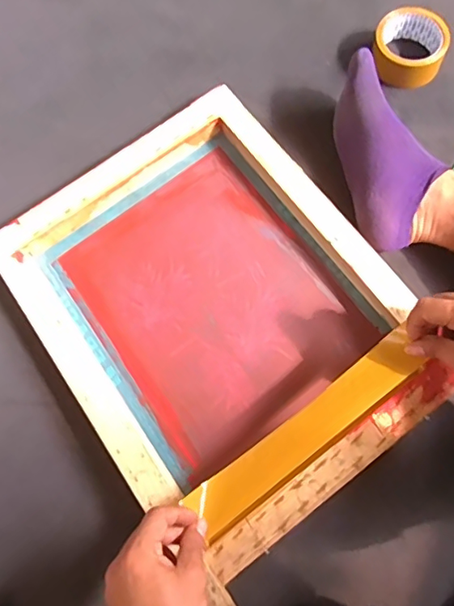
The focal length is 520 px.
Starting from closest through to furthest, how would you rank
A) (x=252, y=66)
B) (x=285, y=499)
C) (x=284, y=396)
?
(x=285, y=499)
(x=284, y=396)
(x=252, y=66)

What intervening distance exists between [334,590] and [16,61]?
78.4 cm

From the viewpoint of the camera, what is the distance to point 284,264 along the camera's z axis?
2.092 feet

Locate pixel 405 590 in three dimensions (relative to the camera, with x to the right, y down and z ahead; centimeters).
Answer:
(17.9, 28.7, 52.8)

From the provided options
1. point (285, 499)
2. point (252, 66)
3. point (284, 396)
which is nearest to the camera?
point (285, 499)

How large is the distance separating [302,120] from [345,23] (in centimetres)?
17.5

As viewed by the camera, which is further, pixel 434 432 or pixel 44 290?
pixel 44 290

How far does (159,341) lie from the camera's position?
63.1 cm

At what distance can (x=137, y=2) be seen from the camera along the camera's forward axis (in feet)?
2.482

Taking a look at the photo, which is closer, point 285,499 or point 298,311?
point 285,499

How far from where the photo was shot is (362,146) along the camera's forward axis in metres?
0.598

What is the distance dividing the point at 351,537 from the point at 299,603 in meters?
0.083

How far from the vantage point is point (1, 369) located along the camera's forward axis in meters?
0.639

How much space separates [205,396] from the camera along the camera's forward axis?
2.000 ft

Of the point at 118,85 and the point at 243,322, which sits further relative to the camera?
the point at 118,85

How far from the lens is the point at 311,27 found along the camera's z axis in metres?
0.719

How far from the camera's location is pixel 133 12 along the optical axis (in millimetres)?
753

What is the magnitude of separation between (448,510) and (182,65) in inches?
25.82

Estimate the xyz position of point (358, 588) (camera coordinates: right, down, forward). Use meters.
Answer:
(0.135, 0.290, 0.540)

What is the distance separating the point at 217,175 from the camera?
67.1 centimetres

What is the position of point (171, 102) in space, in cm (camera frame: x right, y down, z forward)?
(-7.8, -28.0, 71.3)

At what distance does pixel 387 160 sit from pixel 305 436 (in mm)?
324

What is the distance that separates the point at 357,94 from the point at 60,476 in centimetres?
55.4
